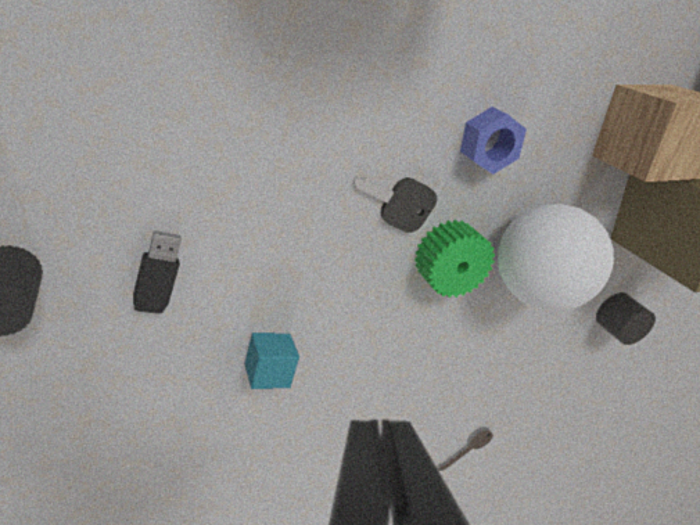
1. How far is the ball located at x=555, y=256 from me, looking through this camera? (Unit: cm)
26.2cm.
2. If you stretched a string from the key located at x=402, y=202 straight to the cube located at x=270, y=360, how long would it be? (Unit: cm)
10.3cm.
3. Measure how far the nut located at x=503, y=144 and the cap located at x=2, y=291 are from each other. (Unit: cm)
22.9cm.
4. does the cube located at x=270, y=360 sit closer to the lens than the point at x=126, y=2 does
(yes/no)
No.
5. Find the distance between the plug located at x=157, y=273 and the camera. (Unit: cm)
23.9cm.
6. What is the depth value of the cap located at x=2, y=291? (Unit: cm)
19.5cm.
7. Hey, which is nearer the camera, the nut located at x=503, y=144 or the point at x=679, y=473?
The nut located at x=503, y=144.
